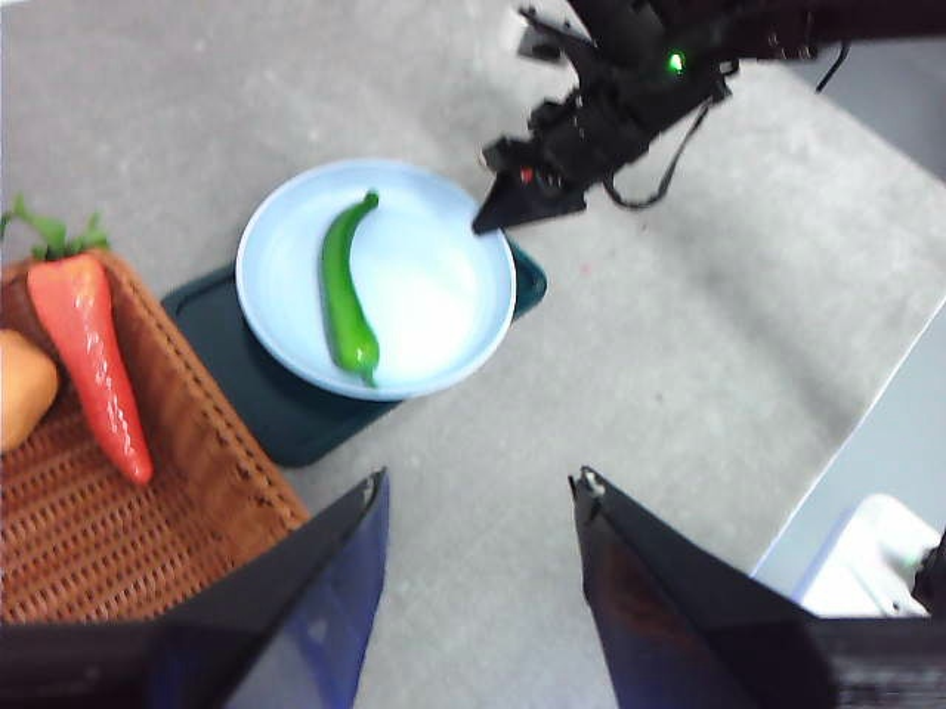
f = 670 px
Getting the TCP in line with the wicker basket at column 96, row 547 takes 22 cm to the left and 16 cm down.
The lateral shift required before the jaws line up with the green pepper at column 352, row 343 is 9 cm to the left.
Measured along the approach axis, the fingertips are short of the green pepper by 32 cm.
The side of the gripper that the plate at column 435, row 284 is on is the left.
